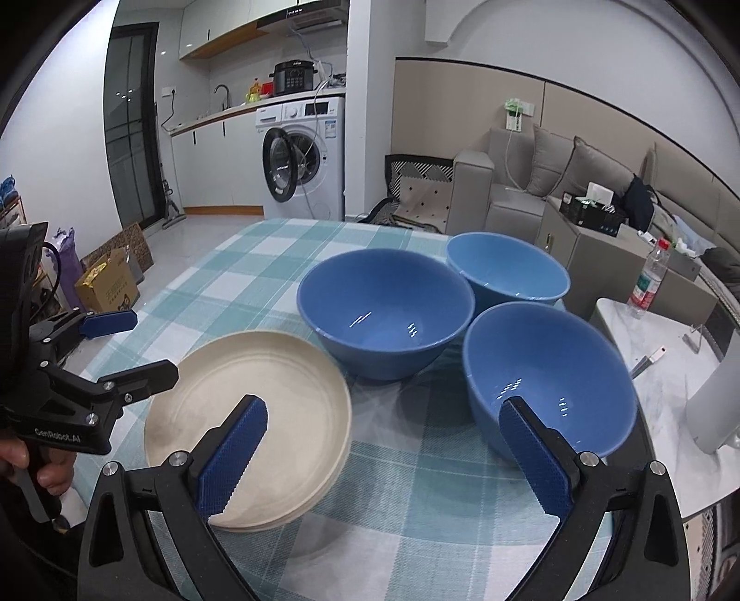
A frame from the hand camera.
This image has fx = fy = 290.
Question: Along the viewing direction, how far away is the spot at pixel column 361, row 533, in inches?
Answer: 6.7in

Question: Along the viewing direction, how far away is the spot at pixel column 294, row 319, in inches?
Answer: 14.1in

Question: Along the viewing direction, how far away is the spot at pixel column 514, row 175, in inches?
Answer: 59.9in

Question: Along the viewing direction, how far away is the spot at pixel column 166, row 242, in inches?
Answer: 66.5in

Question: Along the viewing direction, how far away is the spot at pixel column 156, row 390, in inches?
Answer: 4.8in

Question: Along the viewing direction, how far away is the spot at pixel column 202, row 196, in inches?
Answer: 77.3in

